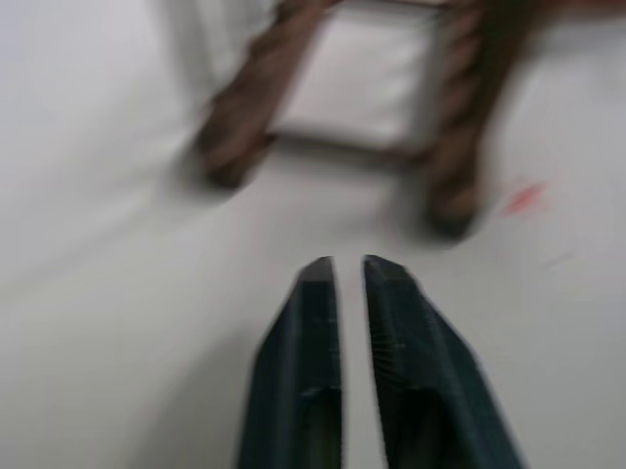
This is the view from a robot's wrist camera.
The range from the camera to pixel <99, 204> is 150 millimetres.
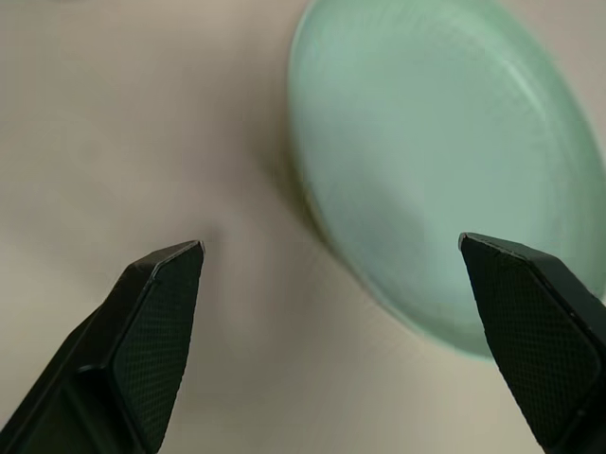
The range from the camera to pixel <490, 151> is 213 millimetres.
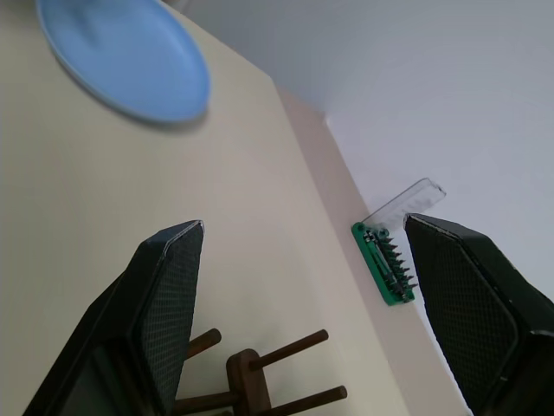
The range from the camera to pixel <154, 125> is 366 millimetres.
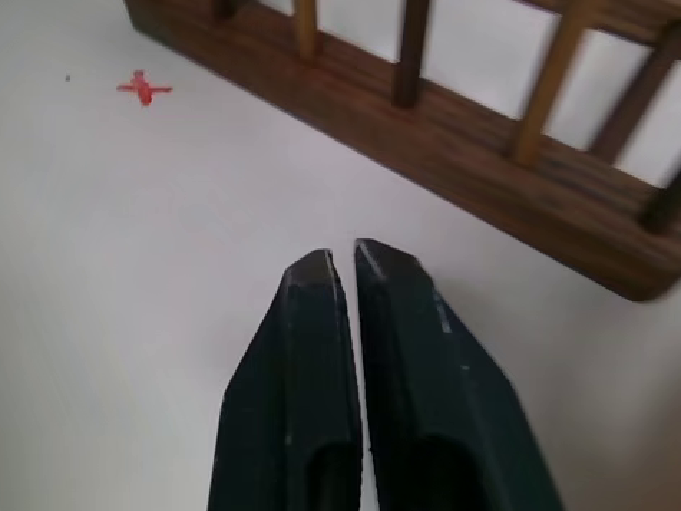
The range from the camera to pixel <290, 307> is 77 millimetres.
